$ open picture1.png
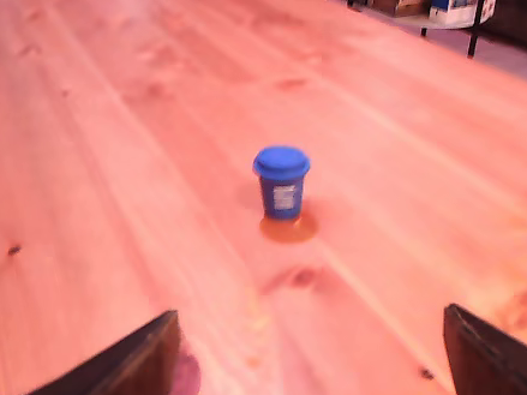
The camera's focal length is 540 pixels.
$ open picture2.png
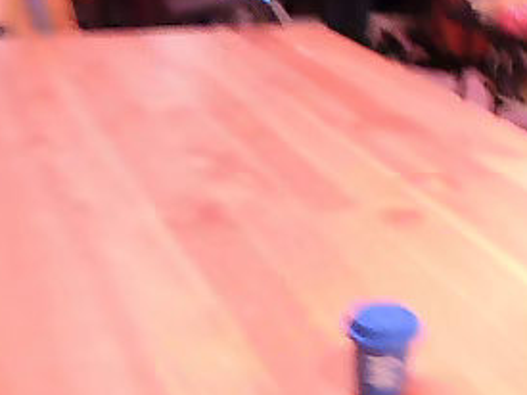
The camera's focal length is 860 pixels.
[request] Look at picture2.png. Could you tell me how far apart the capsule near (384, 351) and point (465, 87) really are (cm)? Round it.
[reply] 294 centimetres.
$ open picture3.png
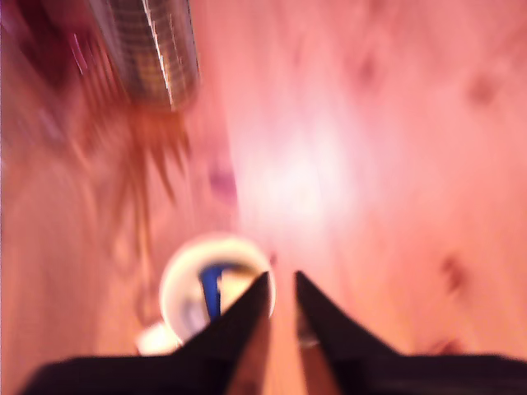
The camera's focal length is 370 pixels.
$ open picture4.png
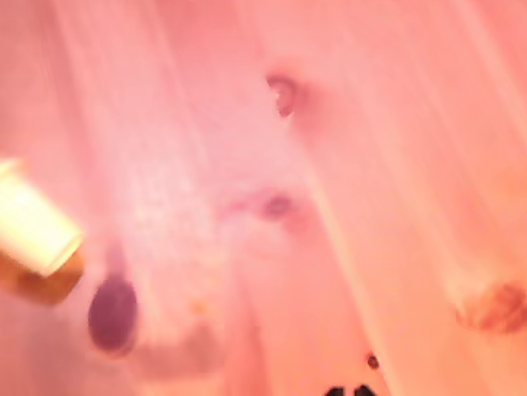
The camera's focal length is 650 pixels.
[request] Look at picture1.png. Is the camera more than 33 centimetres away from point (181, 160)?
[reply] Yep.
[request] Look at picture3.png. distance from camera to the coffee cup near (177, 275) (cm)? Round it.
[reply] 27 centimetres.
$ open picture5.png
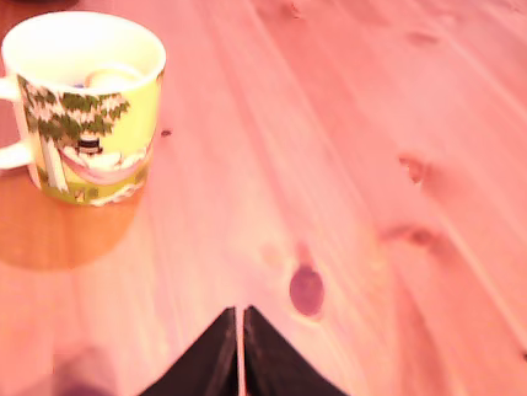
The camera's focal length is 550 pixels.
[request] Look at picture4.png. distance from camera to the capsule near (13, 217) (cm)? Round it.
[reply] 27 centimetres.
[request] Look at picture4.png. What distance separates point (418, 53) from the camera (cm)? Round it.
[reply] 38 centimetres.
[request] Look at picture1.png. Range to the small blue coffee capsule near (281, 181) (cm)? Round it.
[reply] 33 centimetres.
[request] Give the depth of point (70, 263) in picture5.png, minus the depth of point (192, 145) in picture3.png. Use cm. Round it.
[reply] -9 centimetres.
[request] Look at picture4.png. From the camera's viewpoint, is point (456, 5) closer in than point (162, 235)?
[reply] Nope.
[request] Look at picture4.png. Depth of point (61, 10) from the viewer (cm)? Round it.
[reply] 35 centimetres.
